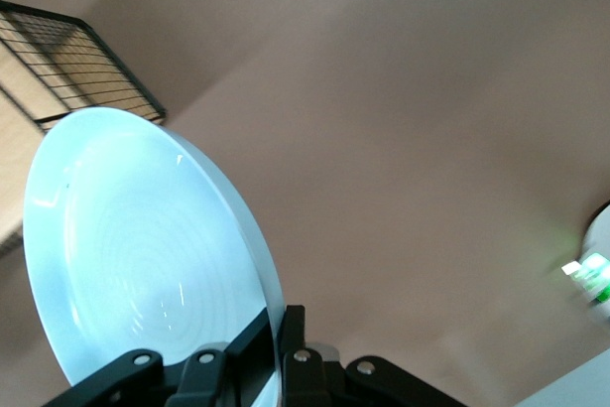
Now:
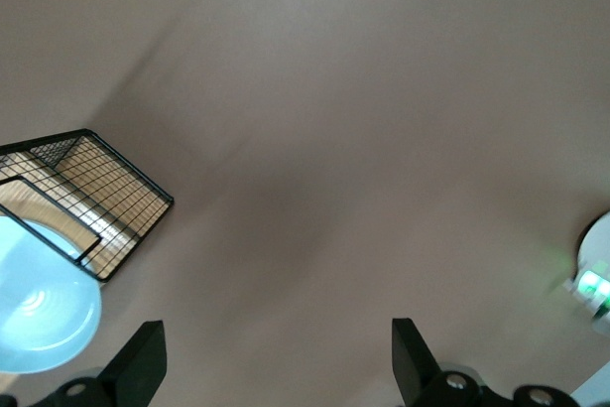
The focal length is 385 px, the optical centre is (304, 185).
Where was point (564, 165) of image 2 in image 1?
[587, 136]
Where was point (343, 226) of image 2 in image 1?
[340, 168]
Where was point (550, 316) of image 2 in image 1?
[545, 298]
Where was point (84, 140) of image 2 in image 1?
[78, 30]
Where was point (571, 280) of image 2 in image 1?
[573, 262]
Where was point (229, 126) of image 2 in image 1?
[233, 39]
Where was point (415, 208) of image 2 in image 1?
[418, 160]
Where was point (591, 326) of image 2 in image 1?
[586, 314]
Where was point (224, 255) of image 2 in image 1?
hidden
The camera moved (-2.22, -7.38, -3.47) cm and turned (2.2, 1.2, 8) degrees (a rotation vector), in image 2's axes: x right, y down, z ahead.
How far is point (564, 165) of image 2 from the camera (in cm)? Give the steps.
In image 1: (587, 136)
Lens distortion: small
Without the rotation = (587, 136) rotated by (-2.2, -1.2, -8) degrees = (565, 114)
Disparity in y = 114 - 165 = -51 px
Pixels from centre = 114 - 185 = -71 px
Depth = (focal length * move down - pixels from centre * move ahead) / disparity = (385 * (-7.38) - (-71) * (-3.47)) / (-51) = (-2841.3 - 246.37) / (-51) = -3087.67 / (-51) = 60.5 cm
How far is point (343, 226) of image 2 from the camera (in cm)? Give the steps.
In image 1: (340, 168)
Lens distortion: small
Without the rotation = (340, 168) rotated by (-2.2, -1.2, -8) degrees = (330, 178)
Disparity in y = 178 - 226 = -48 px
Pixels from centre = 178 - 185 = -7 px
Depth = (focal length * move down - pixels from centre * move ahead) / disparity = (385 * (-7.38) - (-7) * (-3.47)) / (-48) = (-2841.3 - 24.29) / (-48) = -2865.59 / (-48) = 59.7 cm
